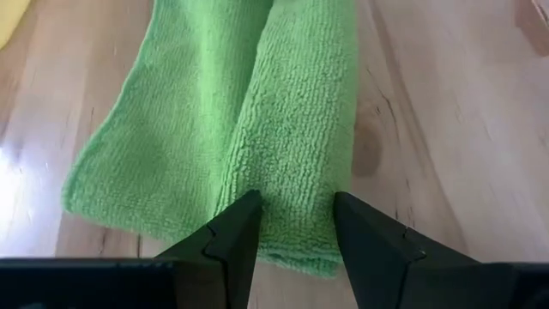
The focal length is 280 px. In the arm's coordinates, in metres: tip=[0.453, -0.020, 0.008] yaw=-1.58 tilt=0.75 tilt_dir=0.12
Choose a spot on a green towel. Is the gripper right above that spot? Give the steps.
Green towel: pixel (229, 123)
Where the gripper would land: (302, 205)
Gap right in the picture ~ -0.033 m
Gap up in the picture ~ 0.042 m
Picture right, in the arm's axes = (cos(yaw), sin(yaw)) = (cos(-1.58), sin(-1.58)) = (-0.009, -1.000)
Picture up, in the arm's axes = (-sin(yaw), cos(yaw)) = (1.000, -0.009)
Move = gap right * picture right + gap up * picture up = -0.033 * (-0.009, -1.000) + 0.042 * (1.000, -0.009) = (0.042, 0.033) m
New position = tip + move = (0.453, -0.020) + (0.042, 0.033) = (0.495, 0.013) m
Length of the move = sqrt(0.042**2 + 0.033**2) = 0.053 m
Lined up (within 0.02 m)? 0.053 >= 0.02, so no
